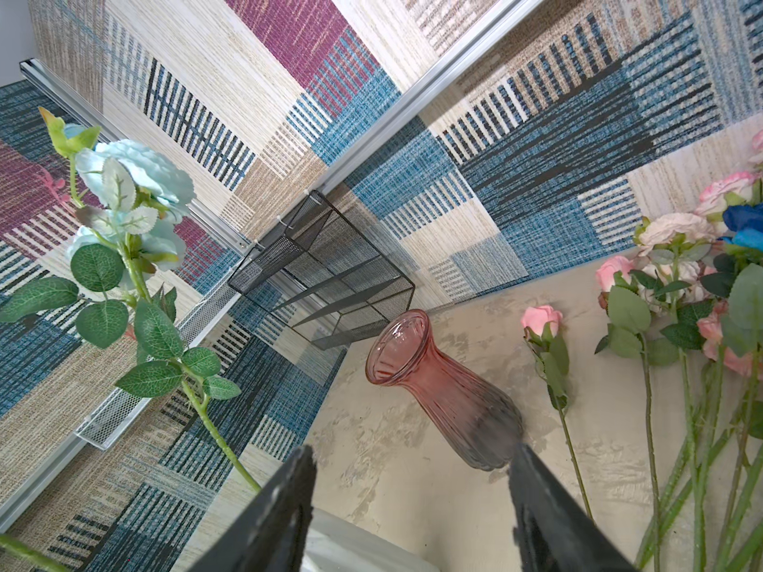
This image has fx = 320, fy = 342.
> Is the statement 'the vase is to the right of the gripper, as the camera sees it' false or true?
True.
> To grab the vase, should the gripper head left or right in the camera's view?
Right.
